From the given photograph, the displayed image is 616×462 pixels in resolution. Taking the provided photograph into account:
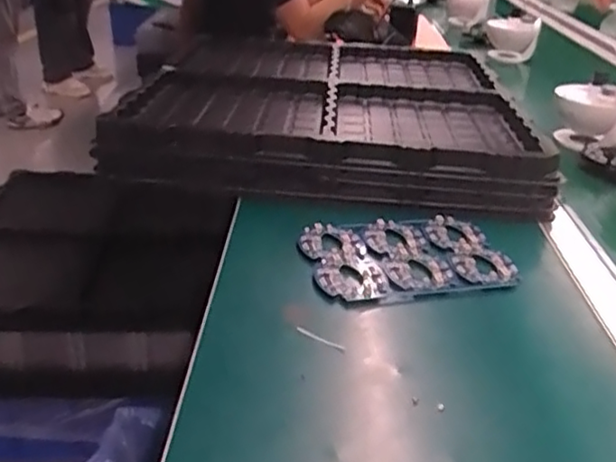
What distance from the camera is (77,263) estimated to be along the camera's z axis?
4.070ft

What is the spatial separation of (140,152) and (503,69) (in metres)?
1.143

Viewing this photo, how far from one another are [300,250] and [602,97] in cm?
60.7

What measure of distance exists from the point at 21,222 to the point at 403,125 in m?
0.874

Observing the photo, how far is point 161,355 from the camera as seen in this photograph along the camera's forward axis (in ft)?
3.428

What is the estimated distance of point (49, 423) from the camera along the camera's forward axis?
122.4cm

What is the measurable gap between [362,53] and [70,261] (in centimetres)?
70.8

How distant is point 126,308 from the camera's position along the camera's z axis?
129.7 cm

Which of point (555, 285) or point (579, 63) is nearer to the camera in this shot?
point (555, 285)

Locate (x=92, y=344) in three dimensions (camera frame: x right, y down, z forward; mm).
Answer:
(-345, 181, 1015)

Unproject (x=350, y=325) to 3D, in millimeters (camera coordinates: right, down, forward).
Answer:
(37, 81, 543)

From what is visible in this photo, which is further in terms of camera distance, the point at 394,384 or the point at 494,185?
the point at 494,185

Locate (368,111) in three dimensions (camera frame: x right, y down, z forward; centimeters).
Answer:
(9.1, -17.8, 94.5)

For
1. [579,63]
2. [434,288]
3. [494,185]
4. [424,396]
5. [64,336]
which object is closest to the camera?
[424,396]

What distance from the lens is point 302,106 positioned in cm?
93.1

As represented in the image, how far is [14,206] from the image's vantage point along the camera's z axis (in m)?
1.322

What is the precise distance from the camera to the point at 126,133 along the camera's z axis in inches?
29.41

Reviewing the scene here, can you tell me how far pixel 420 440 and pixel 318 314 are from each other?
0.523 feet

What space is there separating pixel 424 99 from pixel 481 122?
126 mm

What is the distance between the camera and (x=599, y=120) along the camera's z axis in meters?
0.969

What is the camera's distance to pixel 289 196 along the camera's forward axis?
748mm

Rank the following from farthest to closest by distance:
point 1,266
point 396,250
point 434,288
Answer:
point 1,266
point 396,250
point 434,288

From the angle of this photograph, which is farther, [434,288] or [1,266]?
[1,266]
